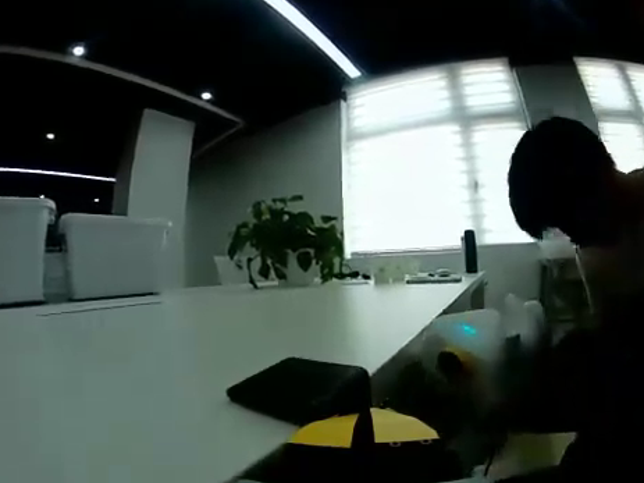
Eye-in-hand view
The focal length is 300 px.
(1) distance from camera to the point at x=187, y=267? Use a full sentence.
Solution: The point at x=187, y=267 has a depth from the camera of 4.143 m.
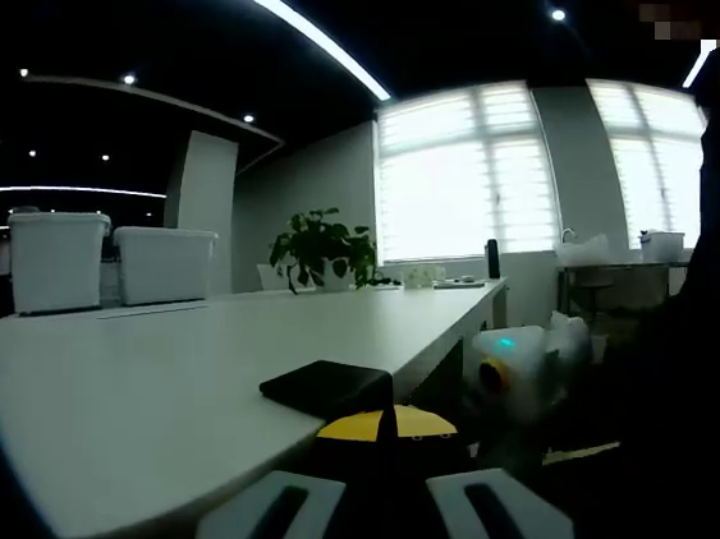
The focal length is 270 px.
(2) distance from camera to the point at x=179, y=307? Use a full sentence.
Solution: The point at x=179, y=307 has a depth from the camera of 0.609 m.
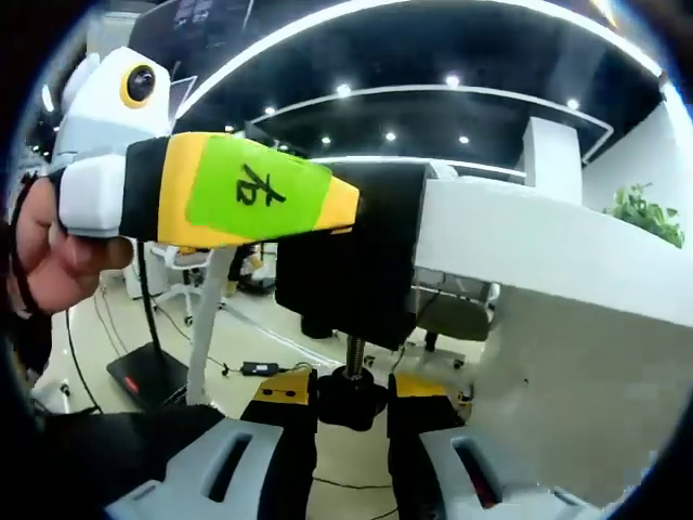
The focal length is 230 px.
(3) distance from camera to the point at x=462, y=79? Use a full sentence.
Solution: The point at x=462, y=79 has a depth from the camera of 2.004 m.
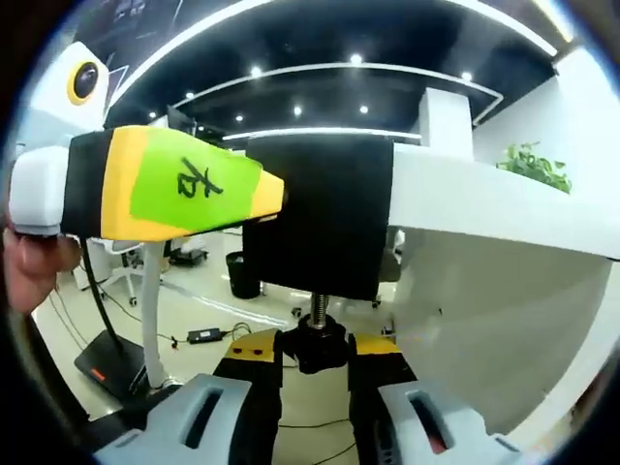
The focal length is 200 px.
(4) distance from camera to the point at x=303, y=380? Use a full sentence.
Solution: The point at x=303, y=380 has a depth from the camera of 0.684 m.
